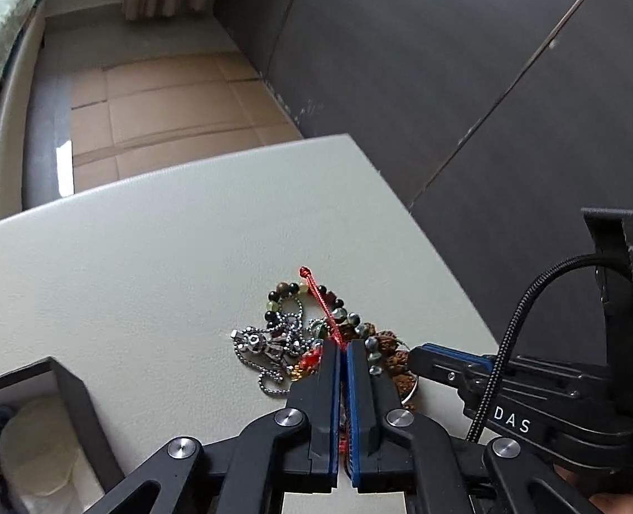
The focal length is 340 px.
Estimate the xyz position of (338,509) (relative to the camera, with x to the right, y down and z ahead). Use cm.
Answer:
(1.1, 15.8, 17.3)

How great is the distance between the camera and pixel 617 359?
9.3 cm

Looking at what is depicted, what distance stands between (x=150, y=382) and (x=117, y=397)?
0.02 meters

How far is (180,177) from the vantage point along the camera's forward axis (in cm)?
26.3

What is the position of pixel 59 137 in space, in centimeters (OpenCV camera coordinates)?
(-74.1, -33.9, 73.6)

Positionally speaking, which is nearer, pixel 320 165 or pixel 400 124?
pixel 320 165

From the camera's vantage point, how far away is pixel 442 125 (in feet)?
2.06

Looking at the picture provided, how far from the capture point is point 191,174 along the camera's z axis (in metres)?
0.27

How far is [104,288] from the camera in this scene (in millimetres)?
198

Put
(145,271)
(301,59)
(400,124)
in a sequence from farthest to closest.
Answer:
1. (301,59)
2. (400,124)
3. (145,271)

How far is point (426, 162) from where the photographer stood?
2.264 ft

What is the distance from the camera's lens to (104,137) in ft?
2.59

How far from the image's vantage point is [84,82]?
2.828 ft

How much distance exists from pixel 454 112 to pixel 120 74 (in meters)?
1.07

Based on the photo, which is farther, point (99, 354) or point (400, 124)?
point (400, 124)

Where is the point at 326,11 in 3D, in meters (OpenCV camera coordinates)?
(0.015, -0.675, 0.770)

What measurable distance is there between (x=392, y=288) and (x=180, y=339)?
167 mm

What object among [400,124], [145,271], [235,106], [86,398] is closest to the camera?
[86,398]

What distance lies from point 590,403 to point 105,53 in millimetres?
1523

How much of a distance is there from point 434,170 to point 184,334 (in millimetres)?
626

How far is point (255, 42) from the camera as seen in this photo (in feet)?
3.60

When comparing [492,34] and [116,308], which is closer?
[116,308]

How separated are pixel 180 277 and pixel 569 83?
0.60 meters
